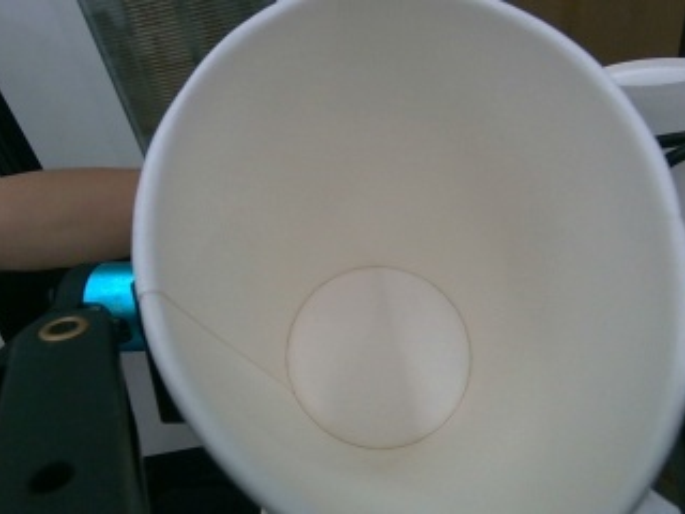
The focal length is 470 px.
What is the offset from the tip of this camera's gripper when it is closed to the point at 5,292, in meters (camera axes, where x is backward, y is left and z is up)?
(-0.308, 0.315, -0.026)

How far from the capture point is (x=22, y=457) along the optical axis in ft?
0.16

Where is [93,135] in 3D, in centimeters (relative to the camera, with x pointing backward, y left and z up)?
(-263.7, 141.8, 68.8)

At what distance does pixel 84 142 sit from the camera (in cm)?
263.4

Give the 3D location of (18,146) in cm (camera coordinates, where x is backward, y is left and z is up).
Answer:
(-124.2, 87.0, 29.6)

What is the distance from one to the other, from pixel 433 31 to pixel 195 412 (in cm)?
7.3

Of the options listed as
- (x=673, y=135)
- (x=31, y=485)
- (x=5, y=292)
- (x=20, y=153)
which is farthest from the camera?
(x=20, y=153)

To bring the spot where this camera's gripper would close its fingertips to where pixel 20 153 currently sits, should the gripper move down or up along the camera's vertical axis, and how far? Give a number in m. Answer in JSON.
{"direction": "up", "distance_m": 0.286}

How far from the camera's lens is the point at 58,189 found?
1.172ft

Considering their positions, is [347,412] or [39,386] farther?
[347,412]

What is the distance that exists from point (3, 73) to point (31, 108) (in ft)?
0.63

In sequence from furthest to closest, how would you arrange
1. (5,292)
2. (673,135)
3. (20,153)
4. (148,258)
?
(20,153) > (5,292) > (673,135) > (148,258)

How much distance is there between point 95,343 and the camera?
6.6cm

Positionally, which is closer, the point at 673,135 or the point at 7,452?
the point at 7,452

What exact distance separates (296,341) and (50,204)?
328mm

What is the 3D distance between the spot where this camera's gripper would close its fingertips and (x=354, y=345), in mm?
17

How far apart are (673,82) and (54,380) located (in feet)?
0.85

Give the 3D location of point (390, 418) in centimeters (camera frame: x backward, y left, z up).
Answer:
(-11.0, -1.1, -3.8)

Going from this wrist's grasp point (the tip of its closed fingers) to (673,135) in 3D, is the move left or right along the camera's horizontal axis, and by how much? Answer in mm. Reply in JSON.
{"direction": "right", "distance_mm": 139}

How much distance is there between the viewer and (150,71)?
8.612 feet

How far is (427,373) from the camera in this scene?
111 millimetres

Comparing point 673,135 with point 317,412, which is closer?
point 317,412

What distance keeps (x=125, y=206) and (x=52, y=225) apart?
0.06 m

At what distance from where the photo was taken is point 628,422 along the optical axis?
6.4cm

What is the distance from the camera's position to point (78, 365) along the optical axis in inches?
2.44

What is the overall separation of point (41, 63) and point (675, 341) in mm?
3045

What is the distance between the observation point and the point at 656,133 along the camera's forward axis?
221mm
